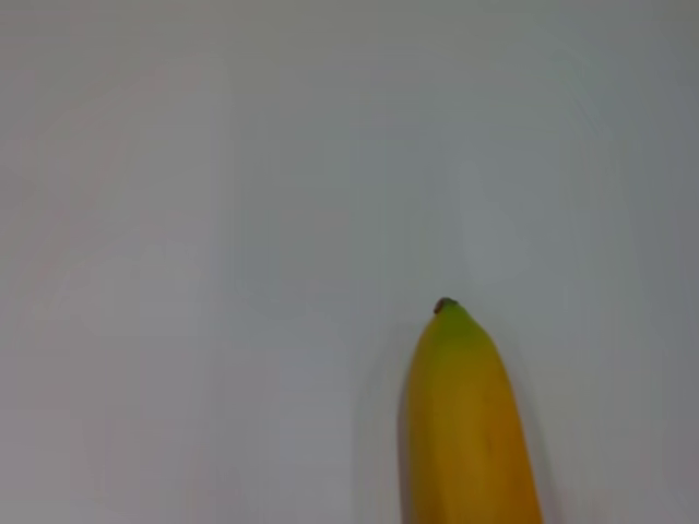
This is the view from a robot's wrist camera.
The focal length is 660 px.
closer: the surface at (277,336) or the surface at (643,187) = The surface at (277,336).
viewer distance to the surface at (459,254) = 10.4 inches.
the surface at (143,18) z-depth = 13.1 inches.
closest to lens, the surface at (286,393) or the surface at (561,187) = The surface at (286,393).
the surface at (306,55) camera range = 12.8 inches.
